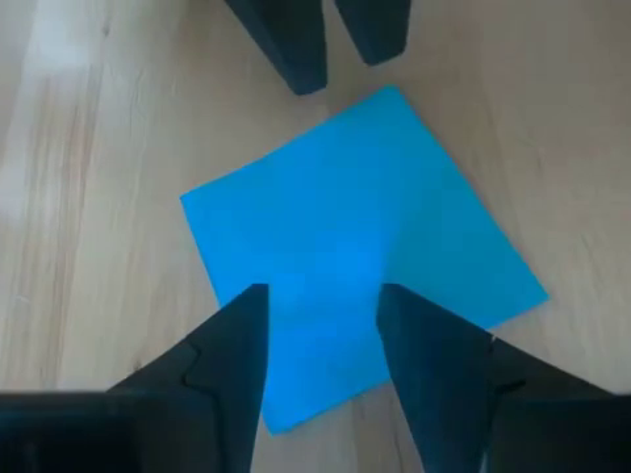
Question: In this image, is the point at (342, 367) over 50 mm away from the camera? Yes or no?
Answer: yes

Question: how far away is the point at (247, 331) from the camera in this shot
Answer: roughly 77 mm

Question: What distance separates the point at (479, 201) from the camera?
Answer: roughly 126 mm

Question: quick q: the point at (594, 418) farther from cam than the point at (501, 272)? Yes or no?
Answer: no

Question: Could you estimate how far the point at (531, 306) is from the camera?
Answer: roughly 111 mm

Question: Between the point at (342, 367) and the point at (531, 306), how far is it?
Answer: roughly 52 mm

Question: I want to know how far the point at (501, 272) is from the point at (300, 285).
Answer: roughly 55 mm

